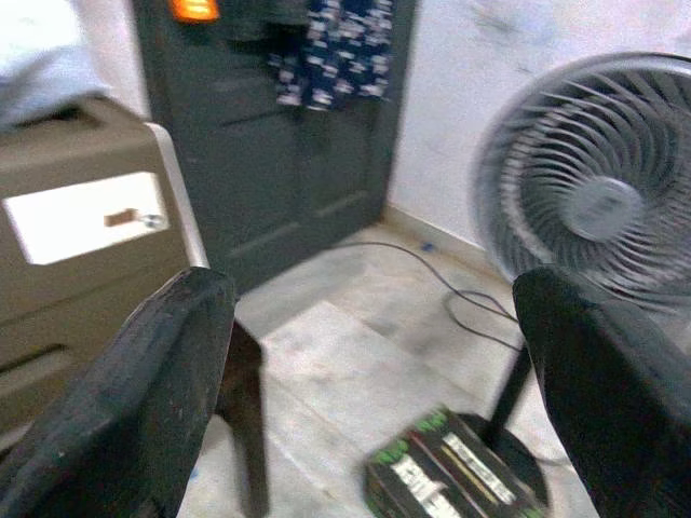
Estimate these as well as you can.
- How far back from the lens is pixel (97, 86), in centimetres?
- It's roughly 41.8 centimetres from the lens.
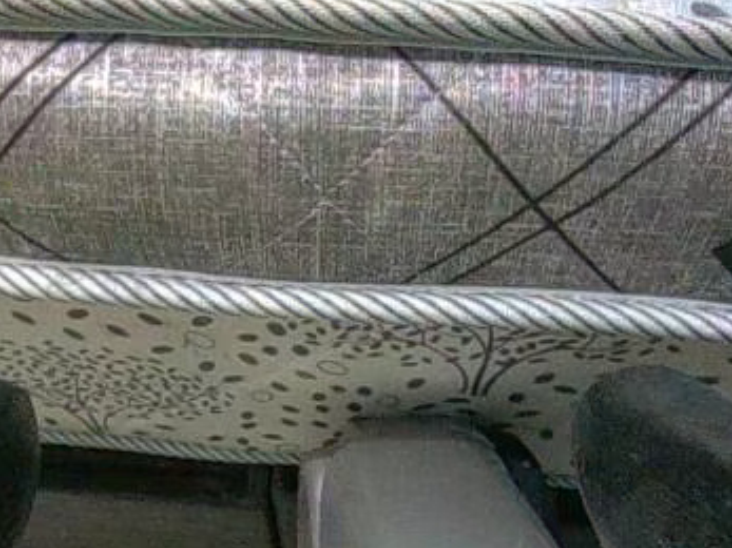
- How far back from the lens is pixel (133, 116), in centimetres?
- It's roughly 19.6 centimetres from the lens.
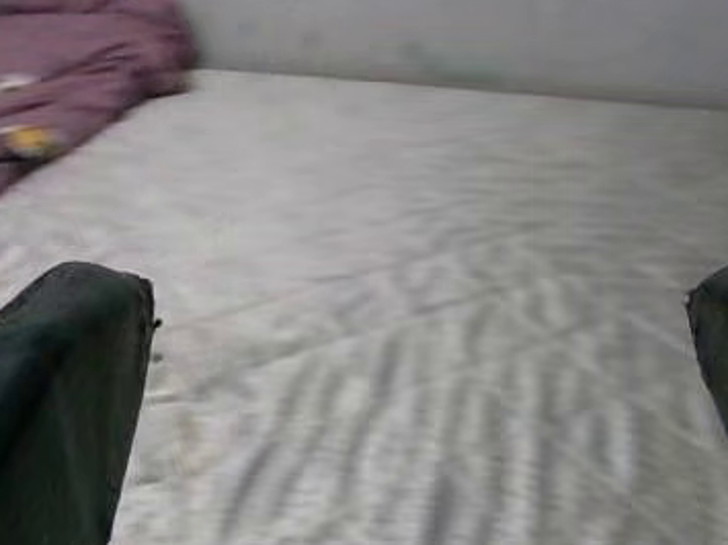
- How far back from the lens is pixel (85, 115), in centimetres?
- It's roughly 123.3 centimetres from the lens.
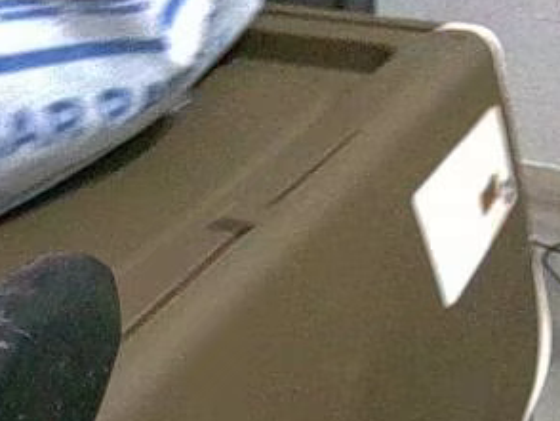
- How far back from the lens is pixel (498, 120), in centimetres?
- It's roughly 35.5 centimetres from the lens.
